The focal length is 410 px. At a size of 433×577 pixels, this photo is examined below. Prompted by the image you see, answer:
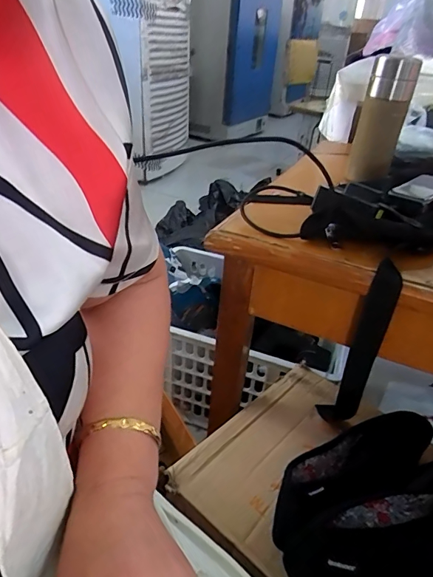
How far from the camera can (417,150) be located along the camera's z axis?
0.756 metres

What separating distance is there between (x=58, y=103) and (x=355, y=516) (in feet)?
1.473

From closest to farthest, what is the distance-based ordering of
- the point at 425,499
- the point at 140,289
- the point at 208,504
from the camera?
the point at 140,289, the point at 425,499, the point at 208,504

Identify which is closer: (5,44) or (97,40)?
(5,44)

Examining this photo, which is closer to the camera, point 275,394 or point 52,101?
point 52,101

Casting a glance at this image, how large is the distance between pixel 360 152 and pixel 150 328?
1.700 ft

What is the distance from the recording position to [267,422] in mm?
628

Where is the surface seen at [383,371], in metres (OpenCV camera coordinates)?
(0.435, 0.216, 1.070)

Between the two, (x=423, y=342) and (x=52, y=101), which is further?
(x=423, y=342)

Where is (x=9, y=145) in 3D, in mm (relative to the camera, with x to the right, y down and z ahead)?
(-87, -60, 175)

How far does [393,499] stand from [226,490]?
0.206 m

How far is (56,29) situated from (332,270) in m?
0.358

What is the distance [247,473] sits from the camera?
55.0 cm

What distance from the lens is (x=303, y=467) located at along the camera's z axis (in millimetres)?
525

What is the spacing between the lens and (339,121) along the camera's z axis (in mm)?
959

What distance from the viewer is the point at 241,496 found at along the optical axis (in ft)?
1.714

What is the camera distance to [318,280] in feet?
1.548

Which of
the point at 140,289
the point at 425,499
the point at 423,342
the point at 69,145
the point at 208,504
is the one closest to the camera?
the point at 69,145

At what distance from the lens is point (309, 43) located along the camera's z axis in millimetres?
2396

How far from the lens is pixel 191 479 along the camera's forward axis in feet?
1.783

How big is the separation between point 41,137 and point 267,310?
1.294ft

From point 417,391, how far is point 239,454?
2.009 ft

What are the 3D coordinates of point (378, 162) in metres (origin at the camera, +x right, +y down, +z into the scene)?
(0.266, -0.207, 0.672)
